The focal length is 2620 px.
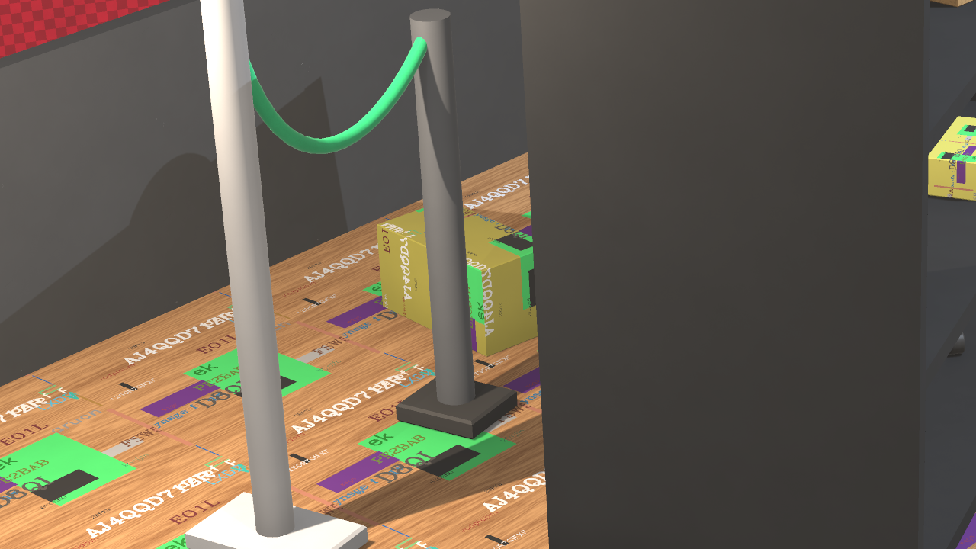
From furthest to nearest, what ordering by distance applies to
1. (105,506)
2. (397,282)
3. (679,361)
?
1. (397,282)
2. (105,506)
3. (679,361)

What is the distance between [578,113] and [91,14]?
3.27 m

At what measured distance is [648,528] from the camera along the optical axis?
66.75 inches

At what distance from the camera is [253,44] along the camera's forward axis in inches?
87.79

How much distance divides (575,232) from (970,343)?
1.522ft

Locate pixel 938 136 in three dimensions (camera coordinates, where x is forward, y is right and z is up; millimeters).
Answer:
(1544, 265, 82)

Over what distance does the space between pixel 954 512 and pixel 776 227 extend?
283mm

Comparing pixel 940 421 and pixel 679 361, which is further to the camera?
pixel 940 421

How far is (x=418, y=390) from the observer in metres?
1.94

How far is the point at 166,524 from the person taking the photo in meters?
1.81

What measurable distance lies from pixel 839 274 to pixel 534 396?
43.8cm

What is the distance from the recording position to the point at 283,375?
6.610 feet

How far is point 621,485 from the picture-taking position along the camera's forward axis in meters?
1.69

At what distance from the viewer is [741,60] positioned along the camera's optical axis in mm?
1537

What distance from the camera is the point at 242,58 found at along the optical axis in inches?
63.84

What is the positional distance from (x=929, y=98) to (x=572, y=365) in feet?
0.93

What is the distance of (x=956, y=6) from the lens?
68.09 inches

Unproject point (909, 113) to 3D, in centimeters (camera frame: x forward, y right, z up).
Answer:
(150.7, 24.2, 9.2)

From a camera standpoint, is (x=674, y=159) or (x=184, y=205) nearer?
(x=674, y=159)

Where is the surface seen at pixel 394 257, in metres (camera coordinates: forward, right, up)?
(2.085, -0.074, 0.014)

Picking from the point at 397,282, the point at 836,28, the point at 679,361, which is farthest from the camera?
the point at 397,282

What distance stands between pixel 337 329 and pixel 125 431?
8.67 inches
